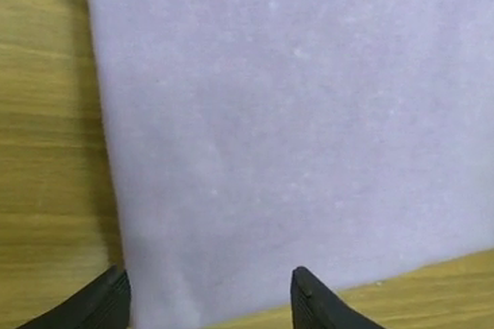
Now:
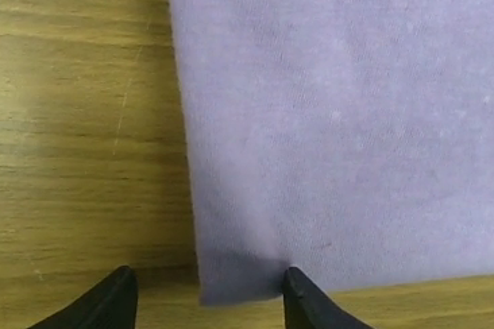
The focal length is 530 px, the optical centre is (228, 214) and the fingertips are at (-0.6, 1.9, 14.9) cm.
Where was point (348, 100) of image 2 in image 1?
[221, 182]
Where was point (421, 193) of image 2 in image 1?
[276, 240]
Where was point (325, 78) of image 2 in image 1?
[205, 169]
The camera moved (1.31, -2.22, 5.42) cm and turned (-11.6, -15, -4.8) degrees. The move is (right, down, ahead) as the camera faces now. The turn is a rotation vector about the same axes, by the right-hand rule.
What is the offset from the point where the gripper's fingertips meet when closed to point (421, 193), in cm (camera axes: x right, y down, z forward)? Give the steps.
Same point in image 1: (276, 240)
Lens distortion: small
Without the rotation = (276, 240) rotated by (11.6, 15, 4.8) degrees = (426, 140)
Parallax in y = 140 − 193 = -53 px
Pixels from centre = 140 − 214 = -74 px
Depth = (focal length × move down − pixels from centre × move ahead) / parallax = (530 × (-2.22) − (-74) × 5.42) / (-53) = (-1176.6 − (-401.08)) / (-53) = -775.52 / (-53) = 14.6 cm
Right of the camera = (x − centre x) × depth / focal length = (421 − 228) × 14.6 / 530 = 5.3 cm
Down from the camera = (y − centre y) × depth / focal length = (193 − 214) × 14.6 / 530 = -0.6 cm
From the fingertips = (right, down, depth) − fingertips = (5.3, -0.6, 14.6) − (-0.6, 1.9, 14.9) = (5.9, -2.5, -0.3) cm
Between the fingers? no
